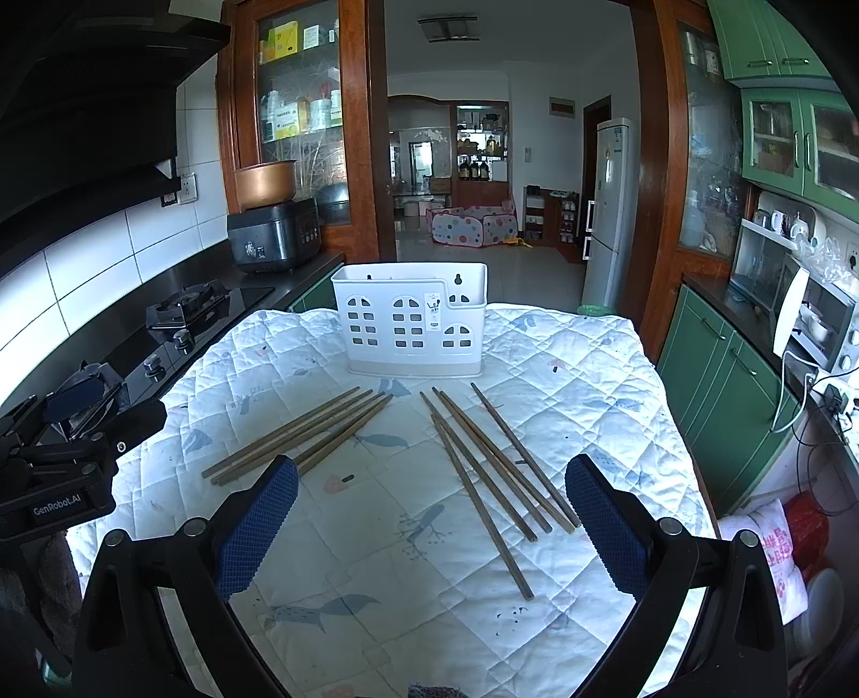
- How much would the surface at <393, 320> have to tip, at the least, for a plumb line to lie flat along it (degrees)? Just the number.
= 0
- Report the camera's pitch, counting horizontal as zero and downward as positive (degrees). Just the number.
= 32
